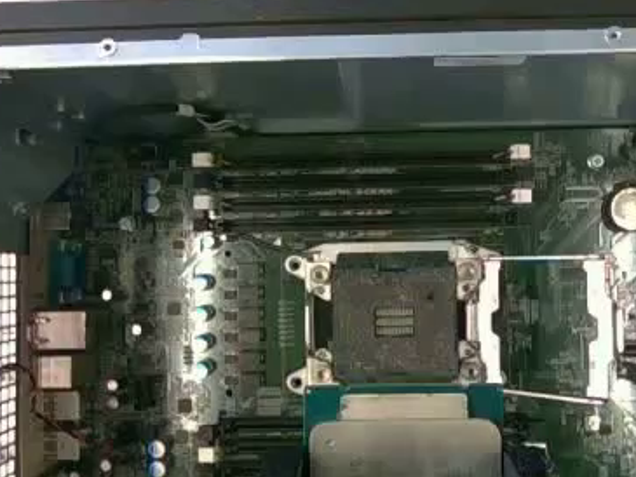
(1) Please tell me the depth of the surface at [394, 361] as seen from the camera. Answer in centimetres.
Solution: 32.6 centimetres or so.
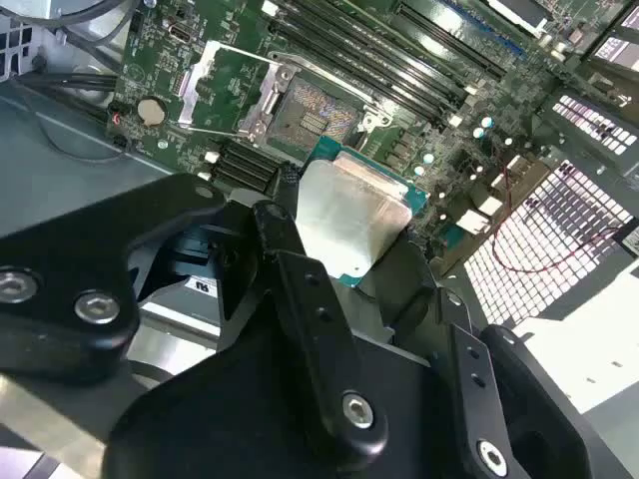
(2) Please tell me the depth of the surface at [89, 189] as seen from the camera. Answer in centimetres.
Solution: 27.0 centimetres or so.
